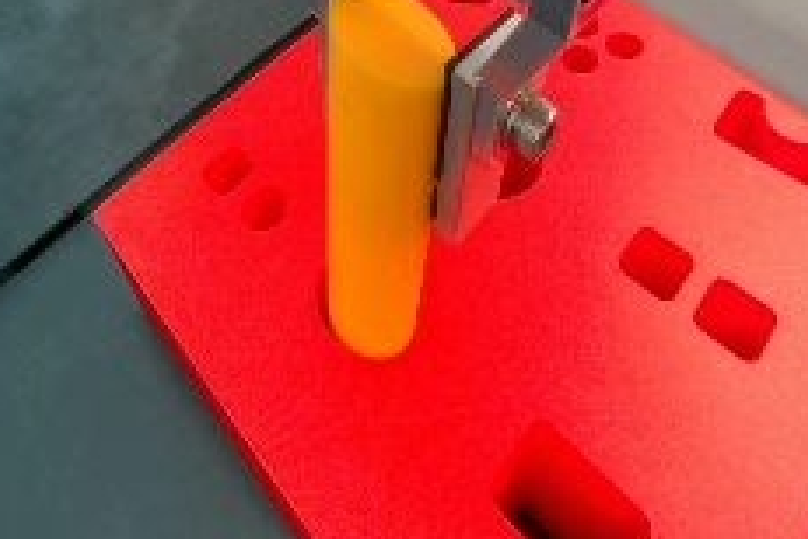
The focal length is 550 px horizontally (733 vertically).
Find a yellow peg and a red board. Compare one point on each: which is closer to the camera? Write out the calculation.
Yellow peg: pixel (390, 54), depth ≈ 11.5 cm
Red board: pixel (592, 470), depth ≈ 14.3 cm
Comparison: 11.5 < 14.3
Closer to the camera: yellow peg
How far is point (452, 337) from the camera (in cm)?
16.6
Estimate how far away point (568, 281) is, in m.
0.17
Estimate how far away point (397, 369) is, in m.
0.16
